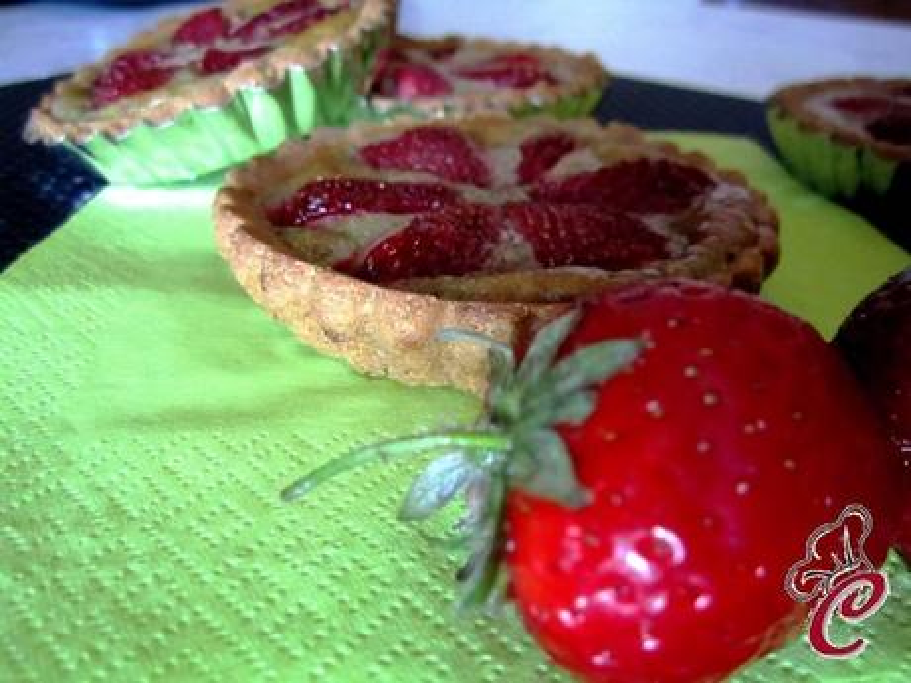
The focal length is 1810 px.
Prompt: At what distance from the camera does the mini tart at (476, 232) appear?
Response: 30.3 centimeters.

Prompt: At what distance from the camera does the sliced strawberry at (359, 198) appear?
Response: 32.0 centimeters.

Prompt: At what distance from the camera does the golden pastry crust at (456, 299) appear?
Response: 28.8 centimeters.

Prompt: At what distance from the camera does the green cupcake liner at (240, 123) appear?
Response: 38.1 centimeters.

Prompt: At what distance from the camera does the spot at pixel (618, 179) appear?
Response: 32.7 centimeters.

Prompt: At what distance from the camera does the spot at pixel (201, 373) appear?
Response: 30.8 centimeters.

